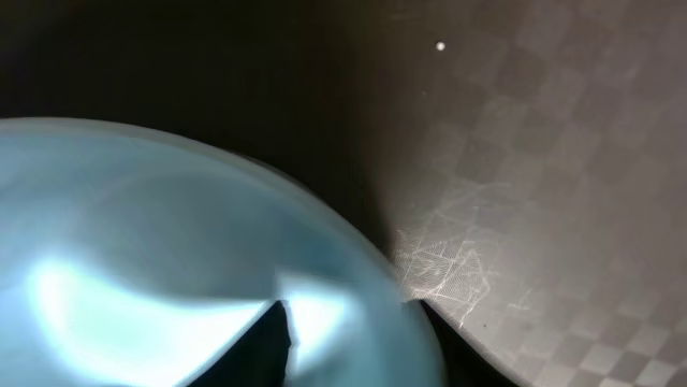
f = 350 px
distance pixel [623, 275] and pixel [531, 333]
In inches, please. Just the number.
1.4
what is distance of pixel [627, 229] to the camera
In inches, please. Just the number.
4.3
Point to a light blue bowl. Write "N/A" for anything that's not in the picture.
[161, 247]
